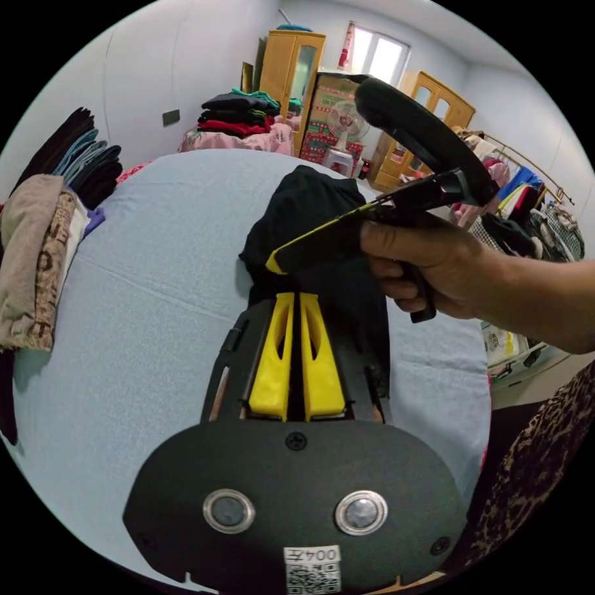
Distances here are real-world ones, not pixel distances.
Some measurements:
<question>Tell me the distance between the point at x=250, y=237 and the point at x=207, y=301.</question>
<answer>roughly 11.1 cm</answer>
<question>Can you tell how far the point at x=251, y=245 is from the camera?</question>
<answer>Its depth is about 24.8 cm.</answer>
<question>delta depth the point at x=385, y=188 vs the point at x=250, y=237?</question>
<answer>It's 221.6 cm deeper.</answer>
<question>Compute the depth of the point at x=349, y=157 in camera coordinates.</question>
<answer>That's 171.8 cm.</answer>
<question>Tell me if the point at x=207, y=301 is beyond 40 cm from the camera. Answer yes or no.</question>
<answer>no</answer>
